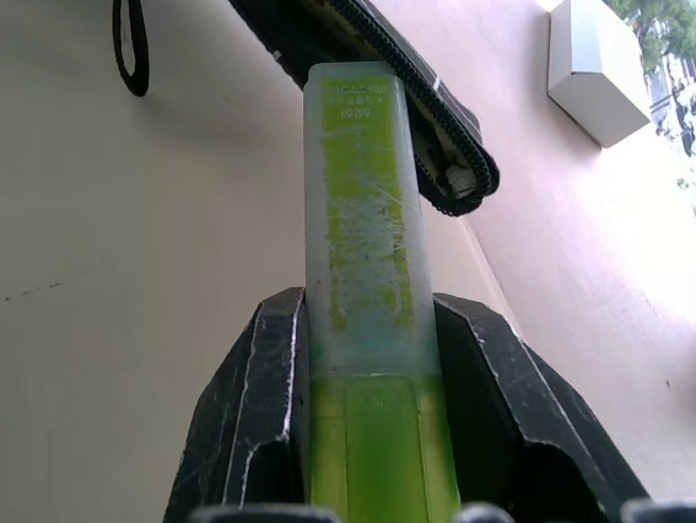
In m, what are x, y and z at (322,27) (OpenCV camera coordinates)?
(-0.006, -0.057, 0.116)

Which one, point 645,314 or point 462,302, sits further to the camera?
point 645,314

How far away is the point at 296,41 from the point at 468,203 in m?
0.064

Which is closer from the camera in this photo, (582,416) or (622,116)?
(582,416)

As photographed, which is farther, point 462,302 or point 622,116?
point 622,116

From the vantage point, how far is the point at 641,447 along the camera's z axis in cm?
27.1

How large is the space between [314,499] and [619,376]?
10.76 inches

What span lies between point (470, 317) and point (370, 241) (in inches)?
0.92

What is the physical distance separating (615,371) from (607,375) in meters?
0.010

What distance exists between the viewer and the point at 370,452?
0.075 metres

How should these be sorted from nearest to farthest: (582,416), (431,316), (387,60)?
(582,416) → (431,316) → (387,60)

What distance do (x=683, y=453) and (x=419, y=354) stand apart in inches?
11.67

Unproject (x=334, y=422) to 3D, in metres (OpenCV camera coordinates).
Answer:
(-0.002, 0.026, 0.077)

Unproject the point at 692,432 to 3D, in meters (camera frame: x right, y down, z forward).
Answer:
(0.214, 0.107, 0.309)

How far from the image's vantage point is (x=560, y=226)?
12.76 inches

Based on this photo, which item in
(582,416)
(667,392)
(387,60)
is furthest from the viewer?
(667,392)

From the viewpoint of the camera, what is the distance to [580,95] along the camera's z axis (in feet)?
1.261

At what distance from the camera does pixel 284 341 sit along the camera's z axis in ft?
0.241

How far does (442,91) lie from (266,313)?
0.071 meters

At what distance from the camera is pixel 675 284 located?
0.387 m

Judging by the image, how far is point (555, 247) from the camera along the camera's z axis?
308mm

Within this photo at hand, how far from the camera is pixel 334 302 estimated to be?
0.280 feet

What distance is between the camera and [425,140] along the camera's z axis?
12.0 centimetres
